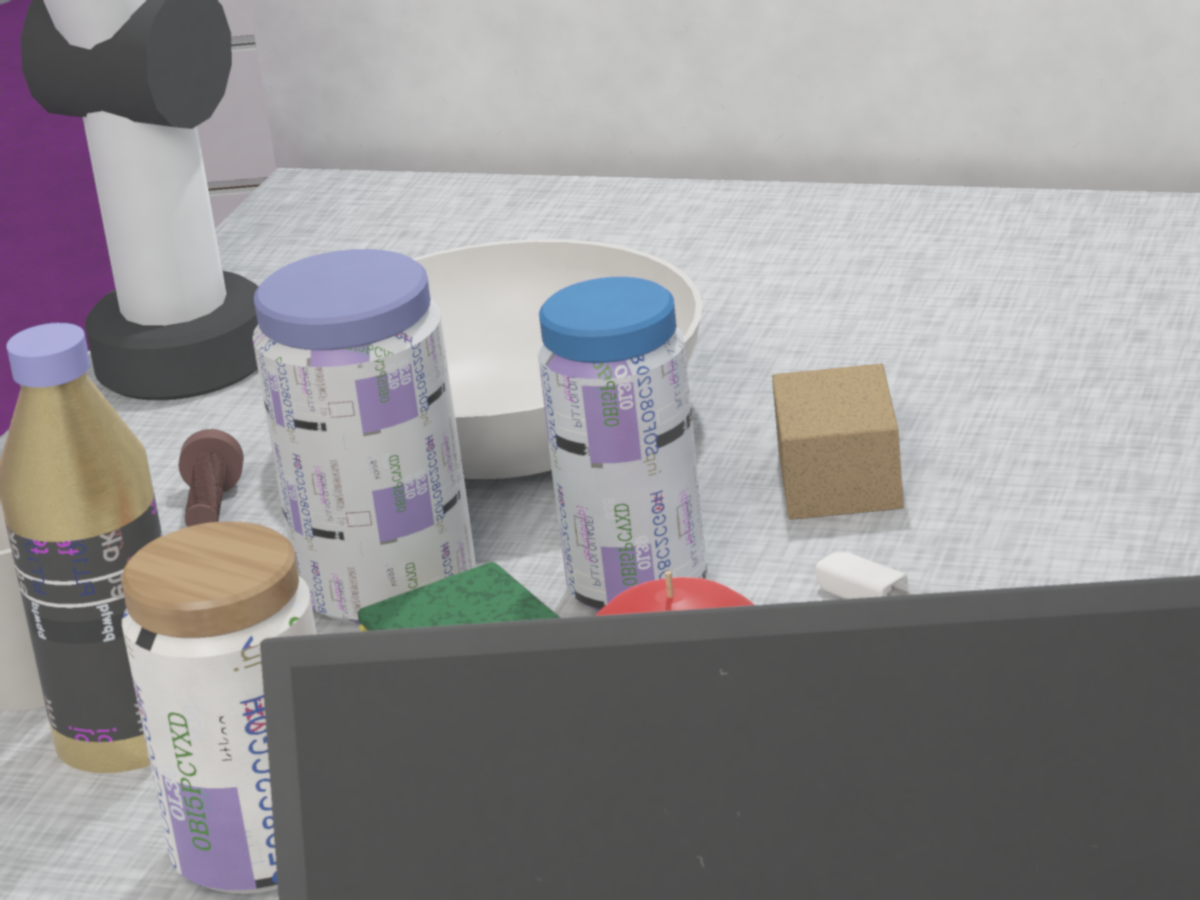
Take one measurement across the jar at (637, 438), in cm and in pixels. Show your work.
Actual span ≈ 6.1 cm
Edges: (549, 450), (693, 432)
Span in pixels = sqrt((693 - 549)^2 + (450 - 432)^2) = 145 px
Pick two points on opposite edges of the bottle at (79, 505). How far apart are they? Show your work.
Actual span ≈ 18.6 cm
Edges: (43, 325), (132, 769)
Span in pixels = sqrt((132 - 43)^2 + (769 - 325)^2) = 453 px
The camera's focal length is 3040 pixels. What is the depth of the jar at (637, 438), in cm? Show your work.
Distance = focal length * actual span / span in pixels = 3040 * 6.1 / 145 = 127.9 cm
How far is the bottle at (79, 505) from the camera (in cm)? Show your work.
Distance = focal length * actual span / span in pixels = 3040 * 18.6 / 453 = 124.8 cm
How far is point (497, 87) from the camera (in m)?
1.770
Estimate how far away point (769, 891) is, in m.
0.910
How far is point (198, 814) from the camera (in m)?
1.129
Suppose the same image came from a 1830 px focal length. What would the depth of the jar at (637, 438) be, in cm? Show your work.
Distance = focal length * actual span / span in pixels = 1830 * 6.1 / 145 = 77.0 cm
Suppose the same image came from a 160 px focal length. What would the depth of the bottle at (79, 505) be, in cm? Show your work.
Distance = focal length * actual span / span in pixels = 160 * 18.6 / 453 = 6.6 cm
